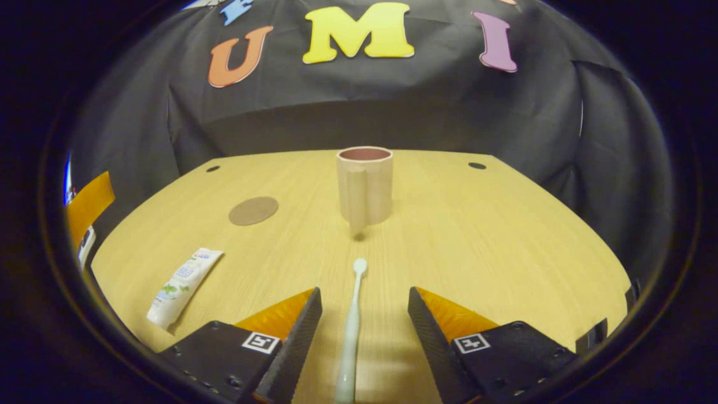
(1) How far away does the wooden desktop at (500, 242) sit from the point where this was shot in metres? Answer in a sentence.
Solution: Looking through the camera, the wooden desktop at (500, 242) is about 0.230m away.
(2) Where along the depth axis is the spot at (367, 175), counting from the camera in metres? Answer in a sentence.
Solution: From where the picture was taken, the spot at (367, 175) is about 0.250m away.
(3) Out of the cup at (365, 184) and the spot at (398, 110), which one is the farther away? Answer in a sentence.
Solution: Seen from the camera, of the cup at (365, 184) and the spot at (398, 110) the further one is the spot at (398, 110).
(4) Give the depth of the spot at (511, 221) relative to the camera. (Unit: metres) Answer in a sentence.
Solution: Looking through the camera, the spot at (511, 221) is about 0.269m away.
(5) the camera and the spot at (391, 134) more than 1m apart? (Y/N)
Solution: N.
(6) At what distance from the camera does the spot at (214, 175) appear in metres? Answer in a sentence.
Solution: From where the picture was taken, the spot at (214, 175) is about 0.545m away.
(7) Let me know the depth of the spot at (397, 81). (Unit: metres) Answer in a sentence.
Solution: The camera sees the spot at (397, 81) at a depth of 0.523m.
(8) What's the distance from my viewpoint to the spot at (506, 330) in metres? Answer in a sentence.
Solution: The spot at (506, 330) sits 0.059m from the camera.
